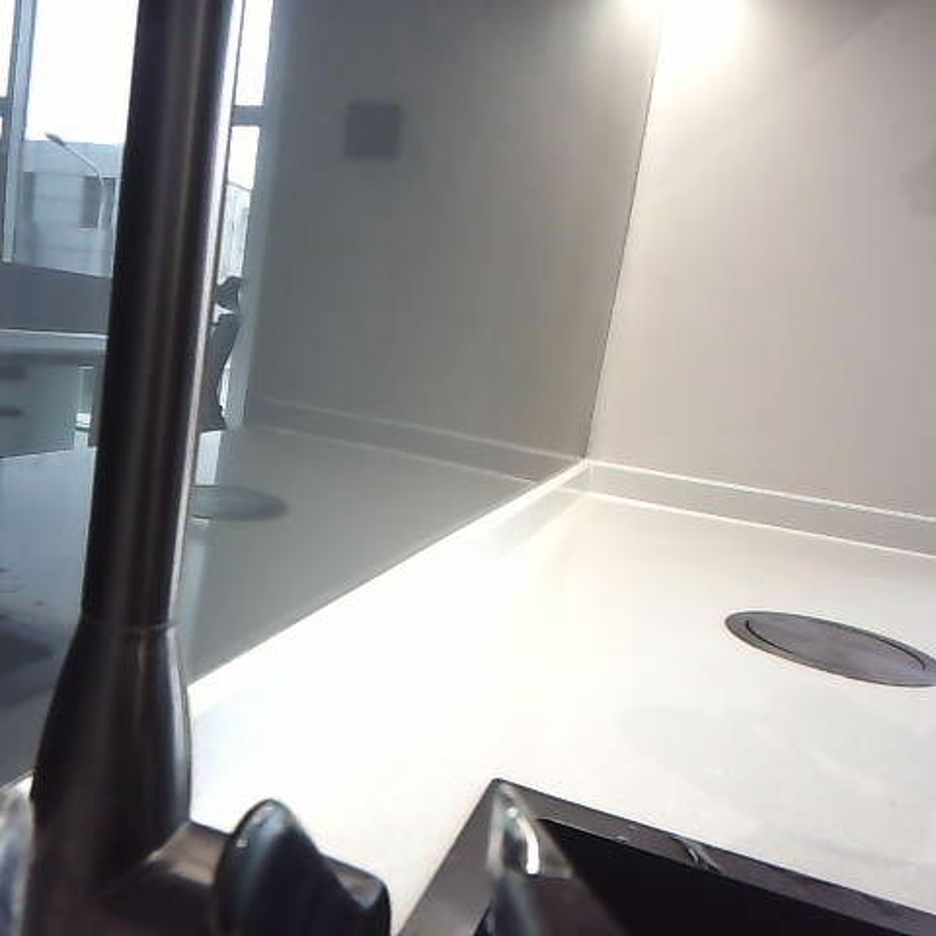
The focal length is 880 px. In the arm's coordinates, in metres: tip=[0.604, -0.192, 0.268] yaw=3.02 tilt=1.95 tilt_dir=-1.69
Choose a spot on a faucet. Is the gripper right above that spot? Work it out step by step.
Faucet: pixel (143, 449)
Where the gripper would land: below the picture
Offset right in the picture ≈ -0.037 m
Offset up in the picture ≈ 0.105 m
Picture right, in the arm's axes = (cos(yaw), sin(yaw)) = (cos(3.02), sin(3.02)) = (-0.993, 0.121)
Picture up, in the arm's axes = (-sin(yaw), cos(yaw)) = (-0.121, -0.993)
Move = offset right · picture right + offset up · picture up = -0.037 · (-0.993, 0.121) + 0.105 · (-0.121, -0.993) = (0.024, -0.109) m
New position = tip + move = (0.604, -0.192) + (0.024, -0.109) = (0.628, -0.301) m
Distance to move = √(0.024² + (-0.109)²) = 0.112 m
Lined up (within 0.02 m)? 0.112 ≥ 0.02, so no
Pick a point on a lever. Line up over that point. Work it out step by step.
Lever: pixel (291, 888)
Where the gripper would land: below the picture
Offset right in the picture ≈ 0.001 m
Offset up in the picture ≈ 0.048 m
Picture right, in the arm's axes = (cos(yaw), sin(yaw)) = (cos(3.02), sin(3.02)) = (-0.993, 0.121)
Picture up, in the arm's axes = (-sin(yaw), cos(yaw)) = (-0.121, -0.993)
Move = offset right · picture right + offset up · picture up = 0.001 · (-0.993, 0.121) + 0.048 · (-0.121, -0.993) = (-0.007, -0.048) m
New position = tip + move = (0.604, -0.192) + (-0.007, -0.048) = (0.597, -0.240) m
Distance to move = √((-0.007)² + (-0.048)²) = 0.049 m
Lined up to begin with (within 0.02 m)? 0.049 ≥ 0.02, so no
